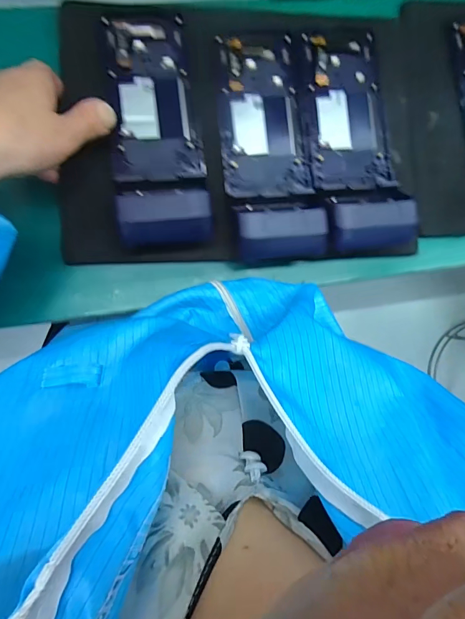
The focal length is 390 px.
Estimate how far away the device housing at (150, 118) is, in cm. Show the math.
Opposite edges: (144, 18), (165, 249)
True size ≈ 20.0 cm
Apparent size = √((165 - 144)² + (249 - 18)²) = 232 px
Depth = focal length × true size / apparent size = 390 × 20.0 / 232 = 33.6 cm
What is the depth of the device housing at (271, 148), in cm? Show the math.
Opposite edges: (247, 35), (284, 262)
True size ≈ 20.7 cm
Apparent size = √((284 - 247)² + (262 - 35)²) = 230 px
Depth = focal length × true size / apparent size = 390 × 20.7 / 230 = 35.1 cm
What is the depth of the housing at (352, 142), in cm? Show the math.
Opposite edges: (322, 32), (378, 255)
True size ≈ 21.7 cm
Apparent size = √((378 - 322)² + (255 - 32)²) = 230 px
Depth = focal length × true size / apparent size = 390 × 21.7 / 230 = 36.8 cm
